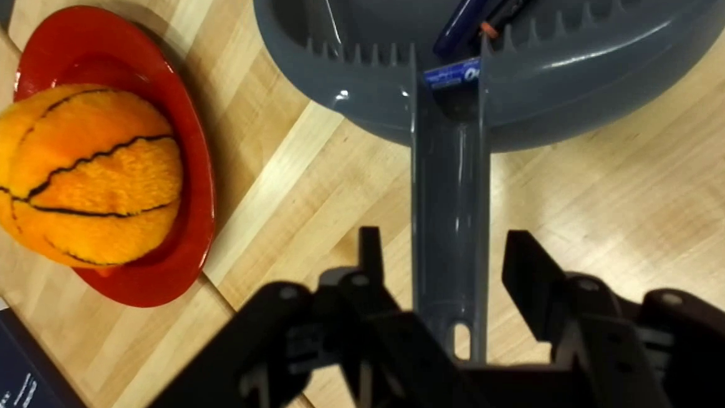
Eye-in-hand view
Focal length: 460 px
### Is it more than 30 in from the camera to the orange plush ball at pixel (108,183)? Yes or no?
no

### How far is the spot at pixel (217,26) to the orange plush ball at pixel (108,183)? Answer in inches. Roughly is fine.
about 5 in

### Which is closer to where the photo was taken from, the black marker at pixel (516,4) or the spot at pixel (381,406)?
the spot at pixel (381,406)

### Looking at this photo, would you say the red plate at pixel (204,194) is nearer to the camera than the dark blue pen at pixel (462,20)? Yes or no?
no

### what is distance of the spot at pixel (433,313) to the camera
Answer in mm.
about 183 mm

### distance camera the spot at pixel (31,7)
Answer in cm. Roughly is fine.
about 43 cm

